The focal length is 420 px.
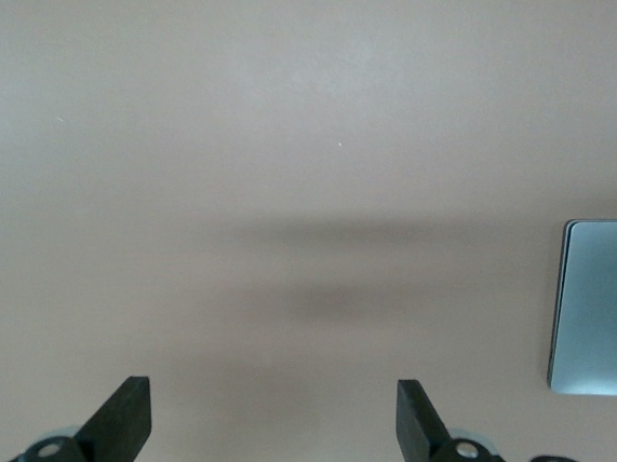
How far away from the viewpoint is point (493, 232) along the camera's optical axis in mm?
477

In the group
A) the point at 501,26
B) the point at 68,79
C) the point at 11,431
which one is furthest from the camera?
the point at 11,431

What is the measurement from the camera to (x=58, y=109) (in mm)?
481

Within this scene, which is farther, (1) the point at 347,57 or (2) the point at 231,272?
(2) the point at 231,272

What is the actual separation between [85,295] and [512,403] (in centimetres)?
55.3

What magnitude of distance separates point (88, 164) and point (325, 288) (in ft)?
1.053

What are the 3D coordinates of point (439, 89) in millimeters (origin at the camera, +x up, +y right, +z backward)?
(152, 140, -449)

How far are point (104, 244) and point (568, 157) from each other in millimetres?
547

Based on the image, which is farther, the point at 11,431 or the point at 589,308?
the point at 11,431

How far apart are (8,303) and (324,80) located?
49.5 cm

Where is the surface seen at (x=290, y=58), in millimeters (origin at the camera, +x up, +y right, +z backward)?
(187, -20, -452)

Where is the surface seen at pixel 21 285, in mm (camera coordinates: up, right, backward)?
(-71, -373, -533)

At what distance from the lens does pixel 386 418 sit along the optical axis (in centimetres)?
53.4

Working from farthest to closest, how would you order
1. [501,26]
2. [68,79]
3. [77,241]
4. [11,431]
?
[11,431]
[77,241]
[68,79]
[501,26]

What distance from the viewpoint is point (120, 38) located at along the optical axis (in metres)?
0.460

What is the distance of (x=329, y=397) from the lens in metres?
0.534

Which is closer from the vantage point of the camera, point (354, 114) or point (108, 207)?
point (354, 114)

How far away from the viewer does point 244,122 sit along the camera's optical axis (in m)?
0.470

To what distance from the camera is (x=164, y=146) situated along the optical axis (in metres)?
0.482

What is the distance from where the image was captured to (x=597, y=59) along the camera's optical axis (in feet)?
1.419

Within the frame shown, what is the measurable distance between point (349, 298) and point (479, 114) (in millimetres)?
252

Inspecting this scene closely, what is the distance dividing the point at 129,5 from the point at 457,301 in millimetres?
501

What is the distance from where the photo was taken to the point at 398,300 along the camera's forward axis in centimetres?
50.1
